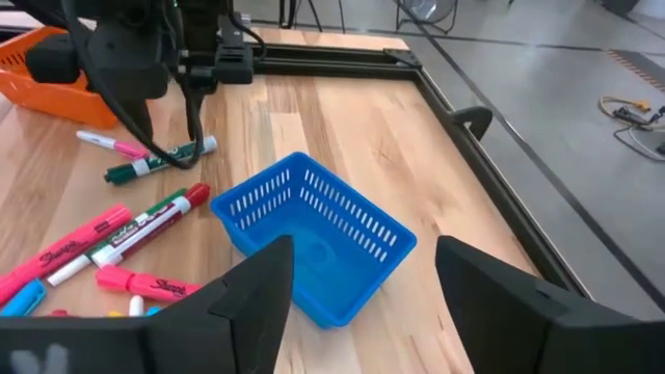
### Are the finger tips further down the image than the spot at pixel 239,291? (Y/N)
N

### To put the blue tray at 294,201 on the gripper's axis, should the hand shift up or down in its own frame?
down

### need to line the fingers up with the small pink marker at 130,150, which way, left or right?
left

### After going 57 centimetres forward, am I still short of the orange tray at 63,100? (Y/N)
N

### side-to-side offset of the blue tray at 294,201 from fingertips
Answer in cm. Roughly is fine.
left by 5 centimetres

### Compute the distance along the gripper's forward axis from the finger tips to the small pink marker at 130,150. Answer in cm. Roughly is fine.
27 centimetres

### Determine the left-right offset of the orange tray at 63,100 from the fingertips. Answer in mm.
left by 315 millimetres

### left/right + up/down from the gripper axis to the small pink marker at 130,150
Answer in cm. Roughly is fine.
left by 24 centimetres and down by 4 centimetres

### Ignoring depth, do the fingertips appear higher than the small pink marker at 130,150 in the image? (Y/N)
N

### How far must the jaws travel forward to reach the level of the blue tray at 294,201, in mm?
249 millimetres

